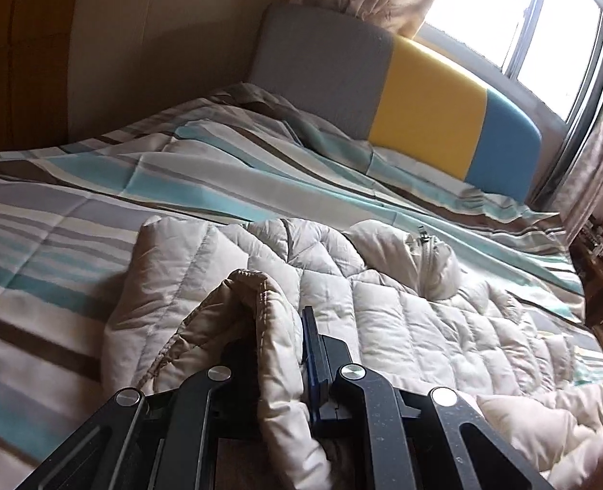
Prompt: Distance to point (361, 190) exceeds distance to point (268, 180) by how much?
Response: ~19.5 centimetres

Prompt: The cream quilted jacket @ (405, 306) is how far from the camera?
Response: ~25.7 centimetres

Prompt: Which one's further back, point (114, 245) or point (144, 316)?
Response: point (114, 245)

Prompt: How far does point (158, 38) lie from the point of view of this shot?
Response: ~87.0 centimetres

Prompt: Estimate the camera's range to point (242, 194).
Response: ~43.7 centimetres

